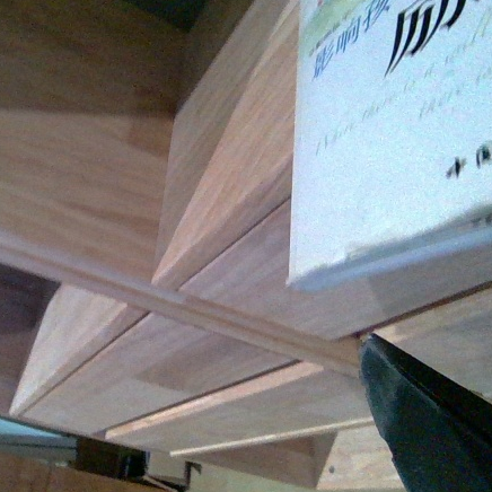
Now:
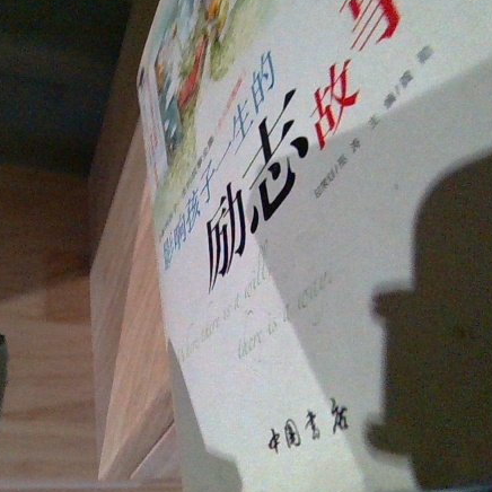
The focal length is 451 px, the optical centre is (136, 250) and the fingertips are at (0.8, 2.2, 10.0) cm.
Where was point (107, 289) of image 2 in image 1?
[198, 123]
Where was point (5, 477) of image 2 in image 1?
[71, 255]
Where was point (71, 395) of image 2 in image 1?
[141, 211]
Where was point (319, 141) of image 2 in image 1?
out of view
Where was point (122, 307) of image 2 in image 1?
[219, 132]
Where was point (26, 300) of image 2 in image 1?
[113, 121]
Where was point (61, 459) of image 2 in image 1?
[123, 257]
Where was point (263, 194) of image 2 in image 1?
out of view
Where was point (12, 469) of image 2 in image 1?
[80, 251]
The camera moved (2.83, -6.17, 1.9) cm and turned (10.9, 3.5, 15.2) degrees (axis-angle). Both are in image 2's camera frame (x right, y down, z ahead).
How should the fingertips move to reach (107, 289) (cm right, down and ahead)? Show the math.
In image 1: (198, 123)
Lens distortion: small
With the camera's turn undone = (198, 123) rotated by (-10.9, -3.5, -15.2) degrees = (146, 204)
Parallax in y = 204 − 289 = -85 px
Pixels from centre = 204 − 250 = -46 px
Depth = (focal length × move down − pixels from centre × move ahead) ÷ parallax = (451 × (-6.17) − (-46) × 1.9) ÷ (-85) = (-2782.67 − (-87.4)) ÷ (-85) = -2695.27 ÷ (-85) = 31.7 cm
Right of the camera = (x − centre x) × depth ÷ focal length = (107 − 136) × 31.7 ÷ 451 = -2.0 cm
Down from the camera = (y − centre y) × depth ÷ focal length = (289 − 250) × 31.7 ÷ 451 = 2.7 cm
Offset = (right, down, depth) − fingertips = (-2.0, 2.7, 31.7) − (0.8, 2.2, 10.0) = (-2.8, 0.5, 21.7) cm
Is that point where the fingertips would close? no
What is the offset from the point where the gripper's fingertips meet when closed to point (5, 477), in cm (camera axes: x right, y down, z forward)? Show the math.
In image 1: (71, 255)
Lens distortion: small
With the camera's turn undone = (71, 255) rotated by (-10.9, -3.5, -15.2) degrees = (56, 363)
Parallax in y = 363 − 477 = -114 px
Pixels from centre = 363 − 250 = 113 px
Depth = (focal length × move down − pixels from centre × move ahead) ÷ parallax = (451 × (-6.17) − 113 × 1.9) ÷ (-114) = (-2782.67 − 214.7) ÷ (-114) = -2997.37 ÷ (-114) = 26.3 cm
Right of the camera ≈ -7.8 cm
Down from the camera ≈ 13.4 cm
Offset = (right, down, depth) − fingertips = (-7.8, 13.4, 26.3) − (0.8, 2.2, 10.0) = (-8.6, 11.2, 16.3) cm
Is that point where the fingertips would close? no
